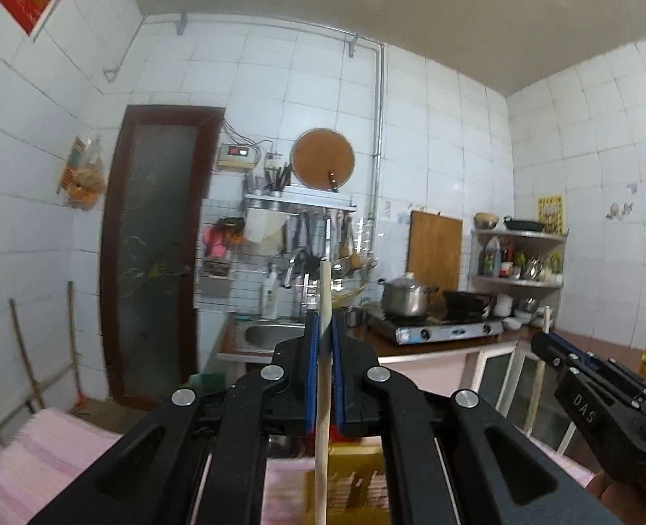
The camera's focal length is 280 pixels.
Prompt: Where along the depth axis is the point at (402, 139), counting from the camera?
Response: 5.5 feet.

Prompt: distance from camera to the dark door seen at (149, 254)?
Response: 4.5 feet.

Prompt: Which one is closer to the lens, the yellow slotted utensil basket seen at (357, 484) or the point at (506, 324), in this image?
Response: The yellow slotted utensil basket seen at (357, 484).

